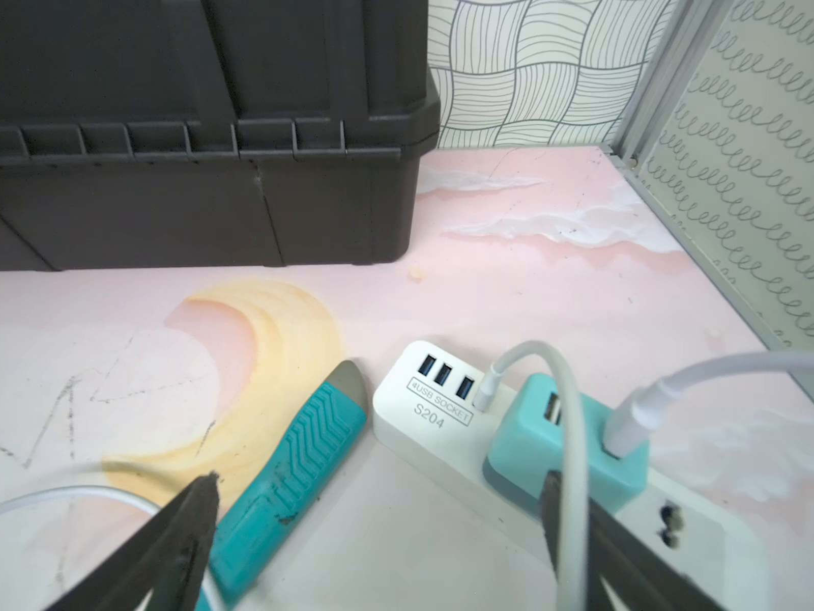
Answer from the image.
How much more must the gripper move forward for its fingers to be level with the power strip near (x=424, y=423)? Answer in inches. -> 2.5 inches
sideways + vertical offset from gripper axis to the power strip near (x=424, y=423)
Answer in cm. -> right 2.4 centimeters, down 3.9 centimeters
